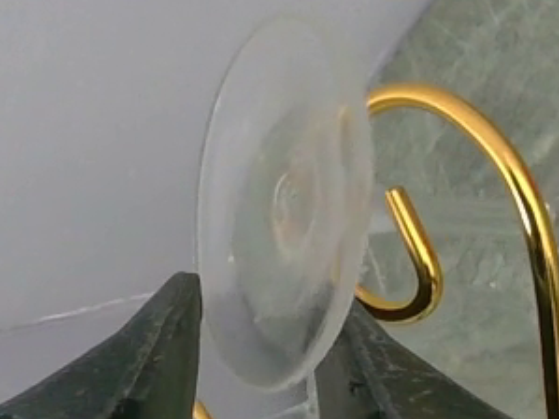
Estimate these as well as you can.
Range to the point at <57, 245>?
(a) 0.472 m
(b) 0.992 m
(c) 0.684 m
a
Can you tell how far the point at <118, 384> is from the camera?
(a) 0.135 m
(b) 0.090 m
b
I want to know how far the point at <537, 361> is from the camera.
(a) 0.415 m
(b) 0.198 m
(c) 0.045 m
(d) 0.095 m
a
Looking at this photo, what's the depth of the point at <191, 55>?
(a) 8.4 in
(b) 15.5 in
b
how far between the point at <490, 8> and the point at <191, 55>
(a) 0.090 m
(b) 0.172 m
b
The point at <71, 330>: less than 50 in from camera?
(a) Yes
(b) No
a
